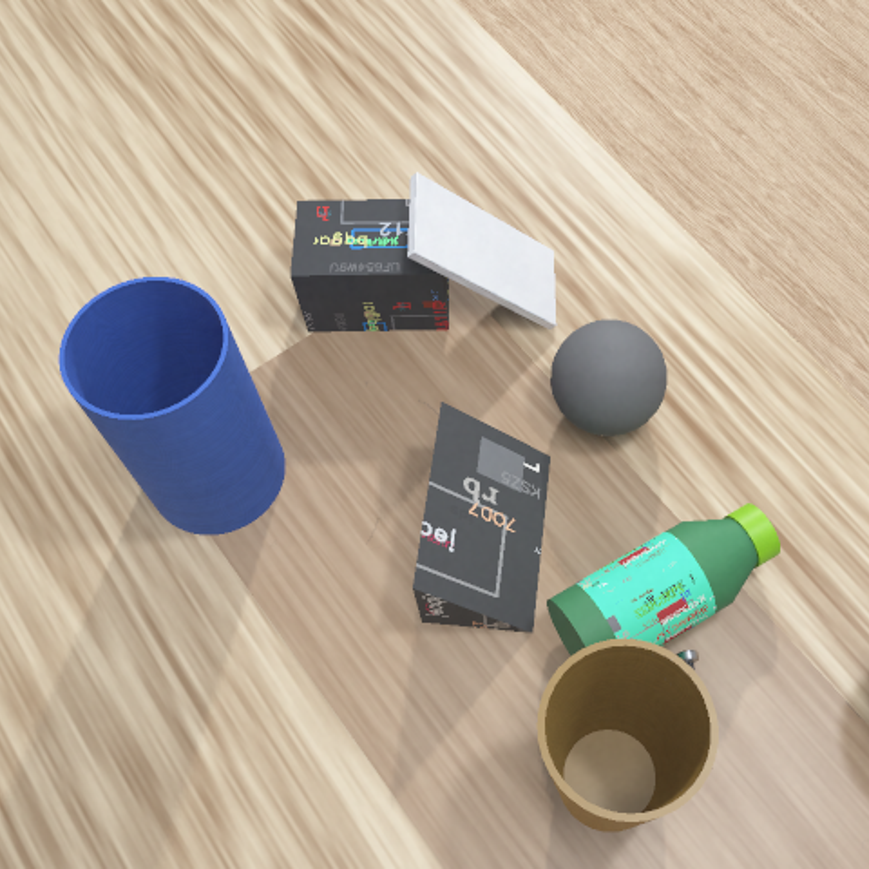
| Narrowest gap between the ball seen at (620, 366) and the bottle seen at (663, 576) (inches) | 2 |
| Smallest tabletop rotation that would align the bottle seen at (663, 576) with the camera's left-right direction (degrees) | 29 |
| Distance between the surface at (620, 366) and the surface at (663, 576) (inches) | 4 |
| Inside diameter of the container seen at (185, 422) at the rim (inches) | 3 |
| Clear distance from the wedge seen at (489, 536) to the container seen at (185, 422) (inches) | 3 |
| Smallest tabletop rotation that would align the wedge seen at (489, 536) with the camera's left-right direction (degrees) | 82 |
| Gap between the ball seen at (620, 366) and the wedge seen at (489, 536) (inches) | 1 |
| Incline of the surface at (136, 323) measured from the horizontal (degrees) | 90 |
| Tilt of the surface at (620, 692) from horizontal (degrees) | 84 |
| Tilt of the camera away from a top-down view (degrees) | 28 |
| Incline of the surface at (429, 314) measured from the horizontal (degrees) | 90 |
